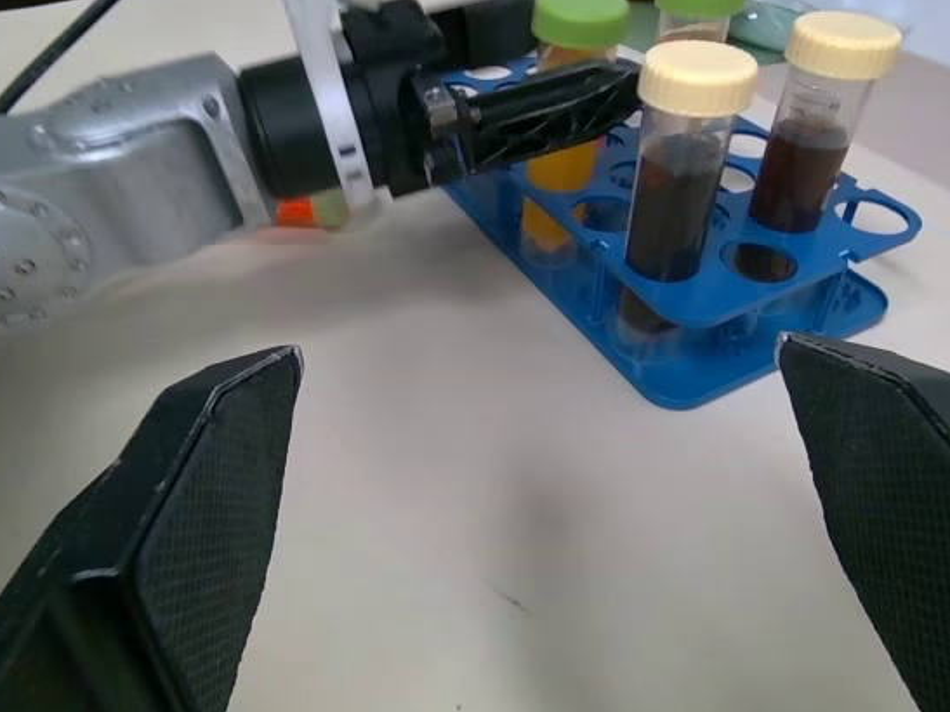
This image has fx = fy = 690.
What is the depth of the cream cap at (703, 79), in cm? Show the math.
Real size: about 3.3 cm
Edges: (643, 69), (754, 88)
Apparent size = sqrt((754 - 643)^2 + (88 - 69)^2) = 113 px
Depth = focal length * real size / apparent size = 690 * 3.3 / 113 = 20.2 cm
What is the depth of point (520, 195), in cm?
30.7
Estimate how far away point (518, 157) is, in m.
0.23
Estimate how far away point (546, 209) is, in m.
0.28
